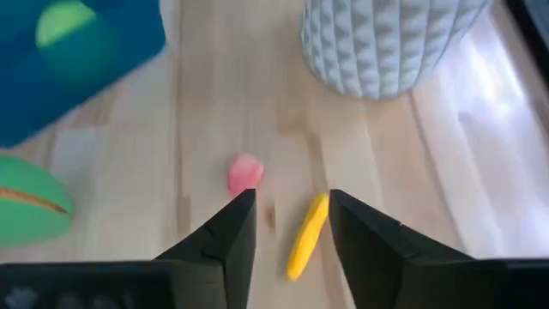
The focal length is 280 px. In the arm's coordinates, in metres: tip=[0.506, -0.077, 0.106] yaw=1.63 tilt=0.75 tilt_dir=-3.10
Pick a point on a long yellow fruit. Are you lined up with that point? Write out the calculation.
Long yellow fruit: pixel (310, 232)
Where the gripper would land if lowered straight down: (283, 232)
Error right in the image ≈ 0.019 m
Error up in the image ≈ -0.001 m
Image right, in the arm's axes = (cos(yaw), sin(yaw)) = (cos(1.63), sin(1.63)) = (-0.059, 0.998)
Image up, in the arm's axes = (-sin(yaw), cos(yaw)) = (-0.998, -0.059)
Move = error right * image right + error up * image up = 0.019 * (-0.059, 0.998) + (-0.001) * (-0.998, -0.059) = (0.000, 0.019) m
Goal = tip + move = (0.506, -0.077) + (0.000, 0.019) = (0.506, -0.058) m
Distance to move = sqrt(0.000^2 + 0.019^2) = 0.019 m
Lined up (within 0.02 m)? 0.019 < 0.02, so yes
